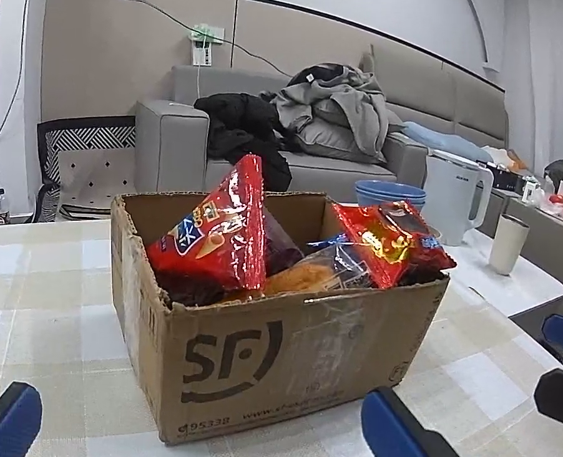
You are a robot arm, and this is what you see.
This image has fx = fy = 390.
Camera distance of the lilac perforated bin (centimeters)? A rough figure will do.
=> not visible
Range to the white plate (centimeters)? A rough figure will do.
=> not in view
depth of the spot at 79,150
I need it in centimeters. A rough figure will do.
=> 242
Give a pixel on a triangular red bag, and its distance along the optical axis in centimeters.
=> 218,234, 26 centimetres
